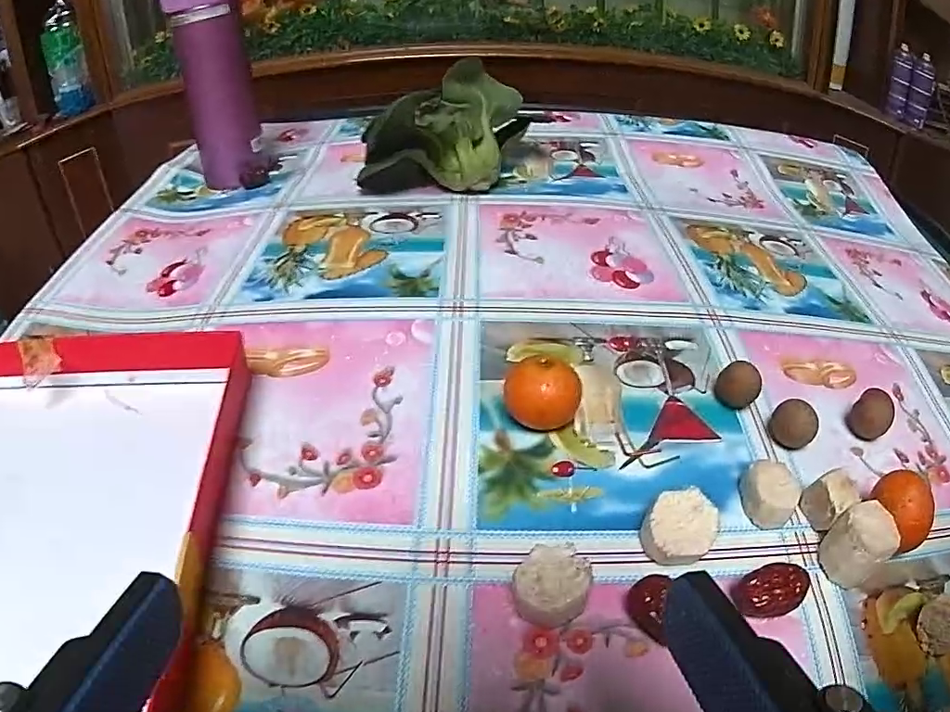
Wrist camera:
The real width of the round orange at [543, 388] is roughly 3.1 cm.
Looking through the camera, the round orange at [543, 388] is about 21.8 cm away.
